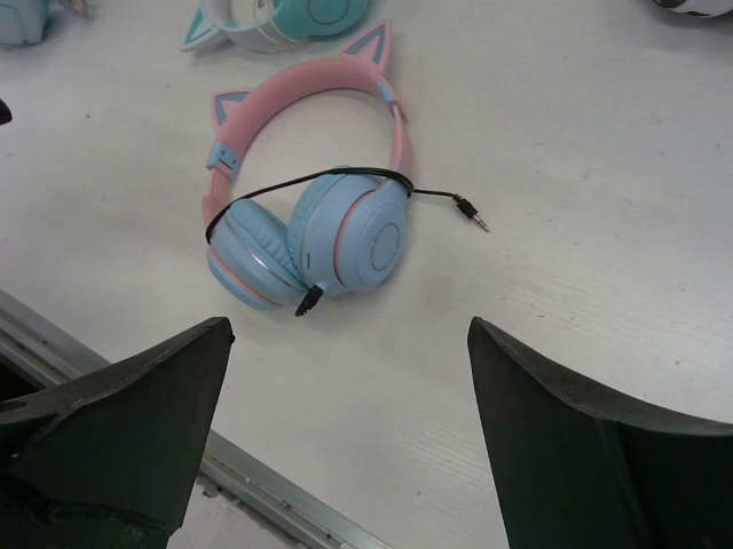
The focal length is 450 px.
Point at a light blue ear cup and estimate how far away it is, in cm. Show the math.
Position in the image: (250, 262)
Edges: (233, 205), (268, 309)
Size in pixels = √((268 - 233)² + (309 - 205)²) = 110 px
Actual size ≈ 7.6 cm
Depth = focal length × actual size / size in pixels = 450 × 7.6 / 110 = 31.1 cm
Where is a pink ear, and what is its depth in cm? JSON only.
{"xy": [372, 46], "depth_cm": 34.3}
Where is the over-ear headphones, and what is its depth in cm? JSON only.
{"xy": [296, 20], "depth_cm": 34.6}
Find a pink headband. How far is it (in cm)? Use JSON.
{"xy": [243, 111], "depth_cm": 37.9}
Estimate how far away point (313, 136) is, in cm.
38.0
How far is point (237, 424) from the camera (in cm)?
35.5
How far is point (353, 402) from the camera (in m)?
0.328
